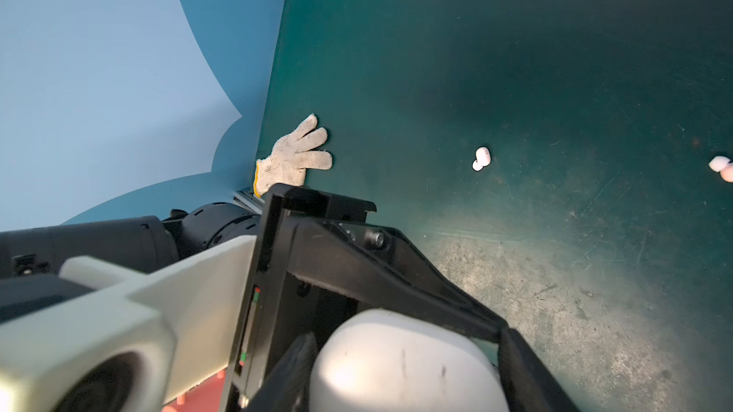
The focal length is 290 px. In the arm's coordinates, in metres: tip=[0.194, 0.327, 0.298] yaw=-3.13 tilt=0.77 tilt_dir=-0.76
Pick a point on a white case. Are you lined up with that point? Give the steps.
White case: at (406, 392)
Going straight down, the gripper lands at: (394, 345)
Gap right in the picture: about 0.012 m
Gap up in the picture: about -0.003 m
Picture right, in the arm's axes = (cos(yaw), sin(yaw)) = (cos(-3.13), sin(-3.13)) = (-1.000, -0.012)
Picture up, in the arm's axes = (-sin(yaw), cos(yaw)) = (0.012, -1.000)
Move = gap right * picture right + gap up * picture up = 0.012 * (-1.000, -0.012) + (-0.003) * (0.012, -1.000) = (-0.012, 0.003) m
New position = tip + move = (0.194, 0.327) + (-0.012, 0.003) = (0.182, 0.330) m
Length of the move = sqrt((-0.012)^2 + 0.003^2) = 0.012 m
Lined up (within 0.02 m)? 0.012 < 0.02, so yes
